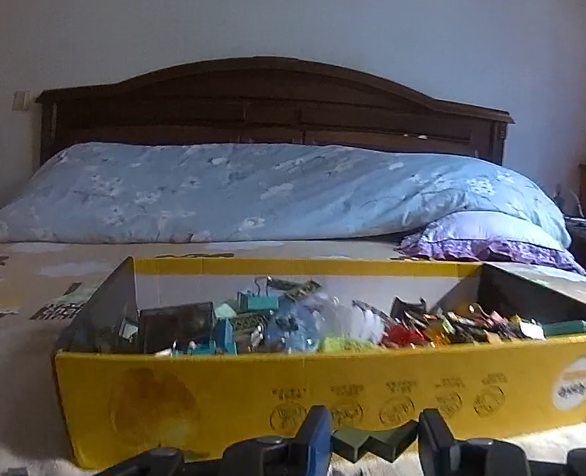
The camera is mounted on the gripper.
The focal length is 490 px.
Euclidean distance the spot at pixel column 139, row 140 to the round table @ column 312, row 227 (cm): No round table visible.
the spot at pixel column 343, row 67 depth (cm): 209
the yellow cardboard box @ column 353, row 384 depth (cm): 33
